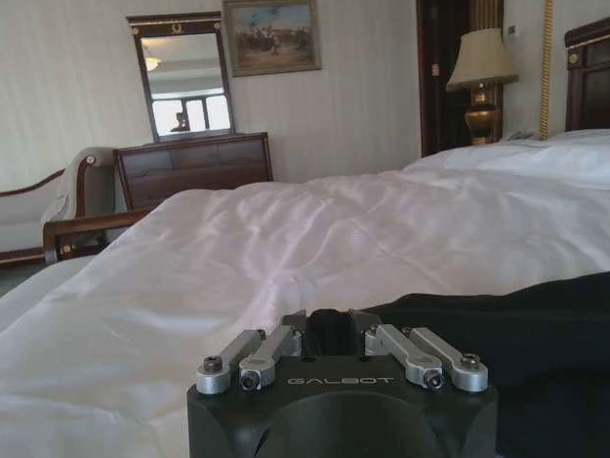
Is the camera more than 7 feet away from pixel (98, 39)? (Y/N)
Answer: Y.
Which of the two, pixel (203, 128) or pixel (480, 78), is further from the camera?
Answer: Pixel (203, 128).
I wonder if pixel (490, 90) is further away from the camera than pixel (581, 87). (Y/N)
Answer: Y.
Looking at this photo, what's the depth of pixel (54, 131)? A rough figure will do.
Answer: Approx. 10 feet.
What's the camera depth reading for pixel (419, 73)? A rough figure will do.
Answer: Approx. 12 feet.
